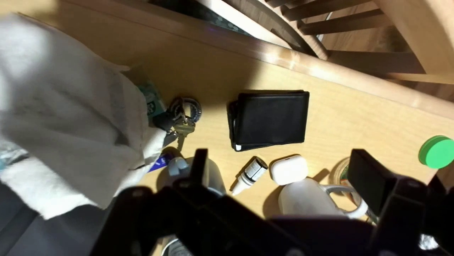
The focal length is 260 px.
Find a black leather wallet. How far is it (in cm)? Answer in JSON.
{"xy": [267, 115], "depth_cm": 37.8}
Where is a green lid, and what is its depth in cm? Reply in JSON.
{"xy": [437, 148], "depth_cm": 45.1}
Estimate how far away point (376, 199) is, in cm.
13.0
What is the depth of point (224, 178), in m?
0.44
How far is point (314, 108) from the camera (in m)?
0.41
